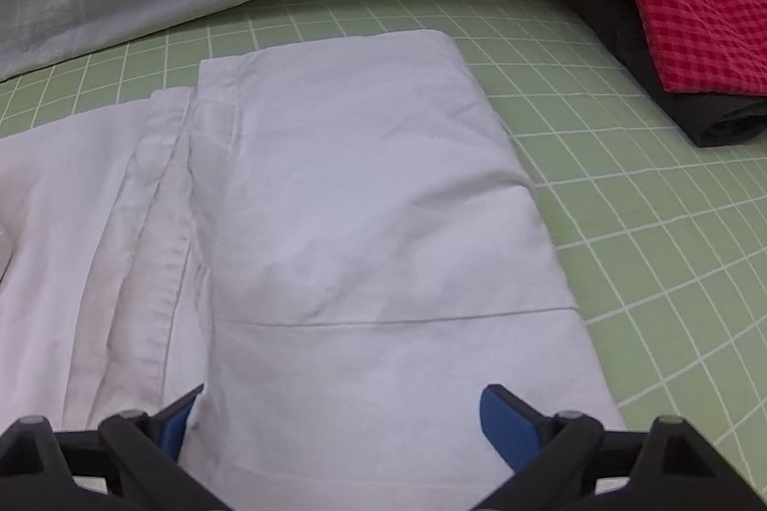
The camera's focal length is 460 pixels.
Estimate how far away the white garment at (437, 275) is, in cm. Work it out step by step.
Physical size: about 16.3 cm
Edge pixels: (211, 274), (564, 277)
Size in pixels = sqrt((564 - 211)^2 + (277 - 274)^2) = 353 px
Distance from the camera = focal length * physical size / size in pixels = 460 * 16.3 / 353 = 21.2 cm
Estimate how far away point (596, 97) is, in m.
0.337
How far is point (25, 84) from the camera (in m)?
0.311
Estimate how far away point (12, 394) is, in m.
0.161
